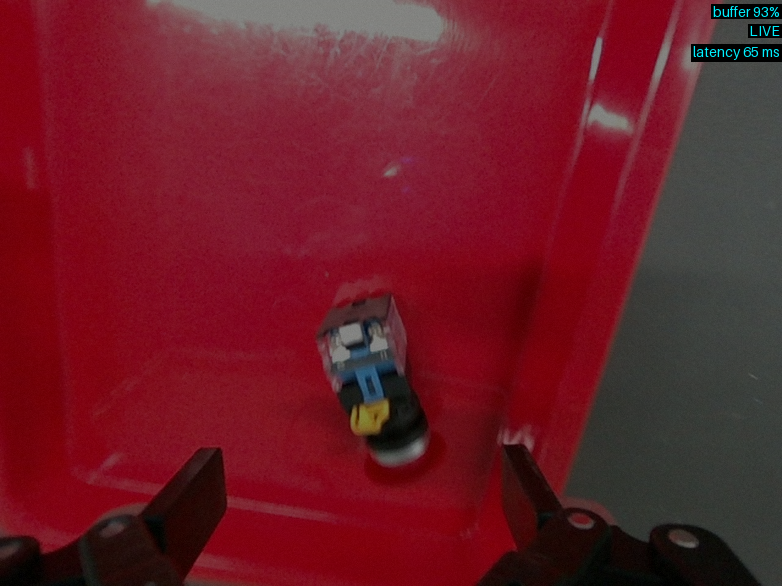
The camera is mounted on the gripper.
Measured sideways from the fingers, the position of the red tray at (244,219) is 5.4 centimeters to the left.
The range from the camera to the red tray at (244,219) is 20.2 centimeters.
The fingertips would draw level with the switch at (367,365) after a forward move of 2.2 centimeters.
